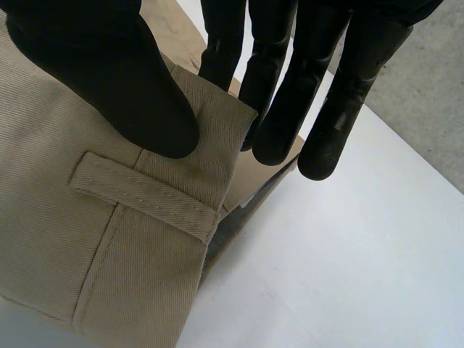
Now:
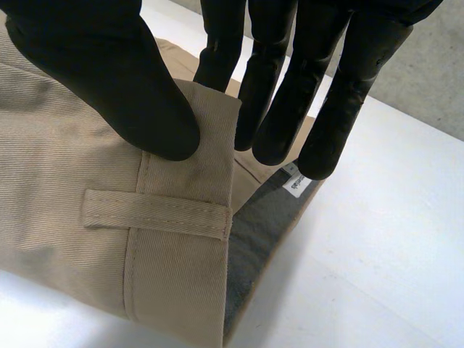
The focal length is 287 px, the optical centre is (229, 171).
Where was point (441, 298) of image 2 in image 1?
[366, 332]
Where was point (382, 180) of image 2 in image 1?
[351, 203]
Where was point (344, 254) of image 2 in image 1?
[288, 274]
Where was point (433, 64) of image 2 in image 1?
[439, 95]
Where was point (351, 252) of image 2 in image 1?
[296, 273]
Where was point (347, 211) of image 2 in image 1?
[306, 229]
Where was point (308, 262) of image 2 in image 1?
[250, 276]
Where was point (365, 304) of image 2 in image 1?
[292, 327]
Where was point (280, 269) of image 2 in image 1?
[220, 277]
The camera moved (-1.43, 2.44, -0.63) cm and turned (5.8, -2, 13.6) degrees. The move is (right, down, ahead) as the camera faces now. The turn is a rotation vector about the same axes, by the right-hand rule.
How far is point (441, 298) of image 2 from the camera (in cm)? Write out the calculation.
Match in image 1: (366, 332)
Lens distortion: small
With the camera's turn undone = (366, 332) rotated by (-5.8, 2, -13.6) degrees = (428, 334)
Shift in y = 334 - 298 = 36 px
Pixels from centre = 334 - 171 = 163 px
Depth = (focal length * move down - pixels from centre * move ahead) / shift = (287 * 2.44 - 163 * (-0.63)) / 36 = (700.28 - (-102.69)) / 36 = 802.97 / 36 = 22.3 cm
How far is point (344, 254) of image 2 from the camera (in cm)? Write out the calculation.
Match in image 1: (288, 274)
Lens distortion: small
With the camera's turn undone = (288, 274) rotated by (-5.8, 2, -13.6) degrees = (328, 290)
Shift in y = 290 - 254 = 36 px
Pixels from centre = 290 - 171 = 119 px
Depth = (focal length * move down - pixels from centre * move ahead) / shift = (287 * 2.44 - 119 * (-0.63)) / 36 = (700.28 - (-74.97)) / 36 = 775.25 / 36 = 21.5 cm
